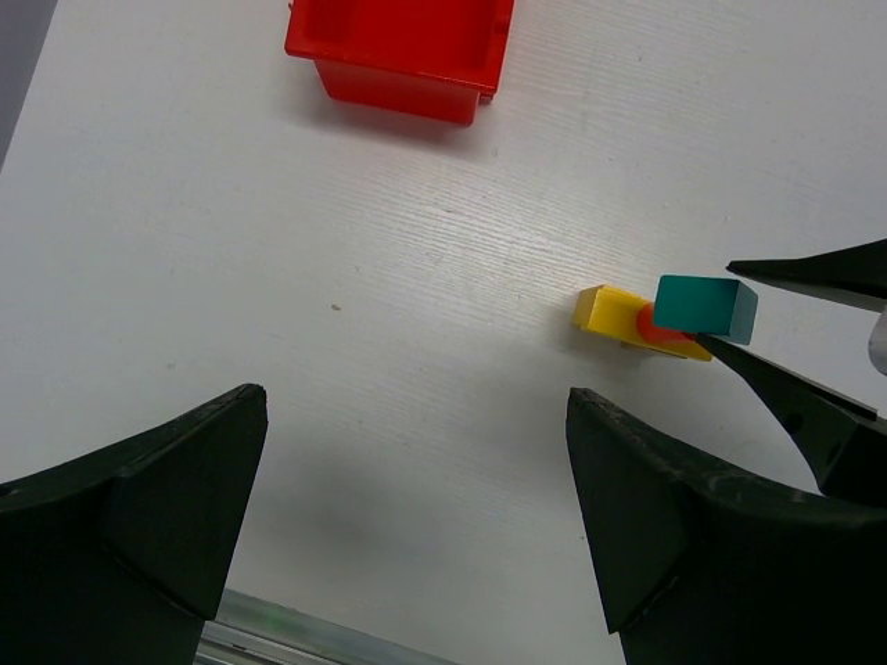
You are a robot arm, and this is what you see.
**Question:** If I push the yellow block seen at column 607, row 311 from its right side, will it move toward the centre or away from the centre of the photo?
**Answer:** toward the centre

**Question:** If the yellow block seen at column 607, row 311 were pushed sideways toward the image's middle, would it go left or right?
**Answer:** left

